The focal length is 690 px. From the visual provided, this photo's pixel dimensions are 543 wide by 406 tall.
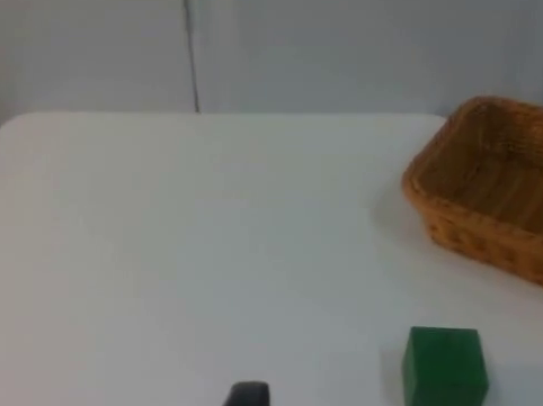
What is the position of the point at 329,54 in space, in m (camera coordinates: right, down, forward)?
(0.062, -0.159, 0.747)

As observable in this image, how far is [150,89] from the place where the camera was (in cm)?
77.7

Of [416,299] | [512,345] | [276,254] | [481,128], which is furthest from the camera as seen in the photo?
[481,128]

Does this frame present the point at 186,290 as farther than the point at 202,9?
No

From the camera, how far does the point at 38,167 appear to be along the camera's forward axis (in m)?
0.72

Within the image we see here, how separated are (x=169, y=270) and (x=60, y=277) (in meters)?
0.09

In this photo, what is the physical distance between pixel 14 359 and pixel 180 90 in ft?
1.18

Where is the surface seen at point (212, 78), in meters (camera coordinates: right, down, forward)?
(-0.064, -0.136, 0.767)

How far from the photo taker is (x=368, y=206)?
67.0cm

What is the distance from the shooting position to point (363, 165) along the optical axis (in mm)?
719

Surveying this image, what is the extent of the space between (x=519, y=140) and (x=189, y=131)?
0.35 metres

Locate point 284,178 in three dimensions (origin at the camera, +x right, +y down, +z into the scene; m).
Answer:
(0.013, -0.025, 0.705)

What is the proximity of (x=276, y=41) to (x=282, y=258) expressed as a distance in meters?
0.25

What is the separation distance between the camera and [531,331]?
54.9 cm

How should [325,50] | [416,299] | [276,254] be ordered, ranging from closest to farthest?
[416,299], [276,254], [325,50]

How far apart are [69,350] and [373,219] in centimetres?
29.6

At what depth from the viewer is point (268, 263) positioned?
2.002 ft

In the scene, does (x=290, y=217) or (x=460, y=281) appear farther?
(x=290, y=217)

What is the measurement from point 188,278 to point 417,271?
20.0cm

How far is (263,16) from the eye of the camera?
0.72 metres

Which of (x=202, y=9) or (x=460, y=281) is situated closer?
(x=460, y=281)

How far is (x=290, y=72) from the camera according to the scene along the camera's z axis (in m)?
0.76

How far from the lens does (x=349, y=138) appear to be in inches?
29.76
